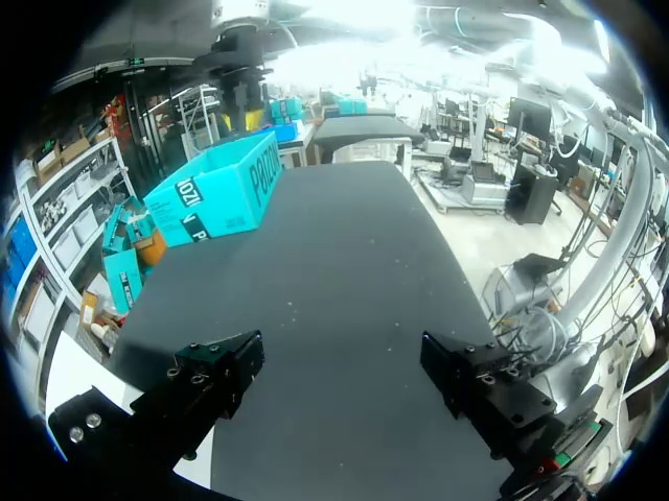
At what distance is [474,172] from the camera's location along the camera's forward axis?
1.56m

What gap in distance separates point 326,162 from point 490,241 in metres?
1.38

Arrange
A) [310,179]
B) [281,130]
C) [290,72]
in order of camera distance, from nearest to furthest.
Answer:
[310,179], [281,130], [290,72]

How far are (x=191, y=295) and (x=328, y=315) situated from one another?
262 mm

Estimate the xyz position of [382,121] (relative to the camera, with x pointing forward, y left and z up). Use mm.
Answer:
(1647, -357, 1189)

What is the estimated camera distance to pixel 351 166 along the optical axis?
2.347ft

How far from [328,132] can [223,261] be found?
1262 mm

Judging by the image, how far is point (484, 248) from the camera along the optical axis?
140.6 cm

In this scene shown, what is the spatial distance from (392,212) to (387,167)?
307mm

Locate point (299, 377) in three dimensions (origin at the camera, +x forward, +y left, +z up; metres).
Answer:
(0.231, 0.049, -0.142)

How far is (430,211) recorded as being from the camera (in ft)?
5.93

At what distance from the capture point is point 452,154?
6.501 ft

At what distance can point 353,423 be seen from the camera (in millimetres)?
186

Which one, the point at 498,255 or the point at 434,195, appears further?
the point at 434,195

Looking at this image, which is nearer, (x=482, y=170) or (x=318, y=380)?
(x=318, y=380)

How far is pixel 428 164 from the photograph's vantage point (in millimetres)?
2586

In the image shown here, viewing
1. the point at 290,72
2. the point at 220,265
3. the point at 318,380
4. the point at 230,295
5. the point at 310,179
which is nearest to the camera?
the point at 318,380

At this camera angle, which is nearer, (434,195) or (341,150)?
(341,150)

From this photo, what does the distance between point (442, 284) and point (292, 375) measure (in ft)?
0.82

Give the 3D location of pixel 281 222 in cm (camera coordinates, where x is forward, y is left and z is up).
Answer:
(48.0, 13.3, 7.8)

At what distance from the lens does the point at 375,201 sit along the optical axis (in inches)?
20.20

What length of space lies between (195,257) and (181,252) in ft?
0.24

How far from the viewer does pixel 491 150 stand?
10.506 ft
